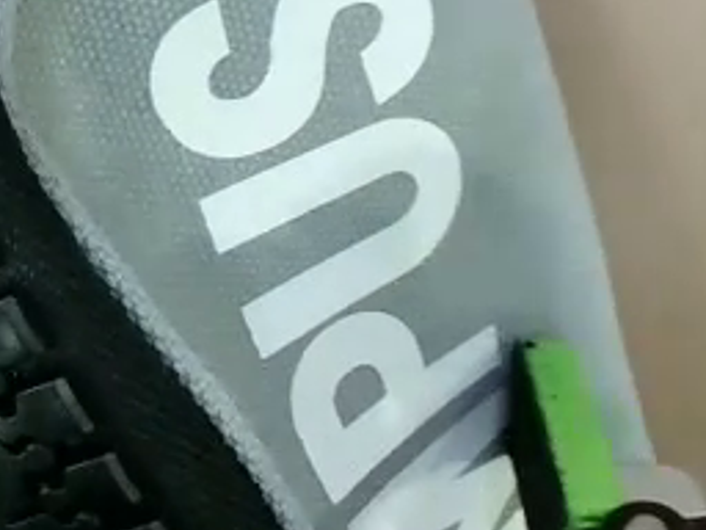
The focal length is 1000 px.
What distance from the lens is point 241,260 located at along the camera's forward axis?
0.11 m

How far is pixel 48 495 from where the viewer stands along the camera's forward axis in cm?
8.2

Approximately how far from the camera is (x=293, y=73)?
0.357ft

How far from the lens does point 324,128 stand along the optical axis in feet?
0.37

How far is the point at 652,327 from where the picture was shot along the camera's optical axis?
0.514ft

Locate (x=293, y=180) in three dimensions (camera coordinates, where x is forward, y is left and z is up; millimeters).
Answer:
(111, 6, 9)

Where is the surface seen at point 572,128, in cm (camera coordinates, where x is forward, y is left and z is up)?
(14.7, -3.3, 2.0)

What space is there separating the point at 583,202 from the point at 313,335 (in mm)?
50

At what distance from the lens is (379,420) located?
11.8cm

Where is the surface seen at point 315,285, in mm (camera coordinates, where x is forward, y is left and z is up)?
(113, 4, -2)

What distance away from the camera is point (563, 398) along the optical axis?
0.415 feet

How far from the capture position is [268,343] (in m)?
0.11

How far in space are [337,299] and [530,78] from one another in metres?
0.04

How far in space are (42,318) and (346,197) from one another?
0.152 feet

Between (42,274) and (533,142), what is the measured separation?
7.6 cm

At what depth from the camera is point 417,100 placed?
12.0 centimetres

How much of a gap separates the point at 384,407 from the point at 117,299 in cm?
4.7
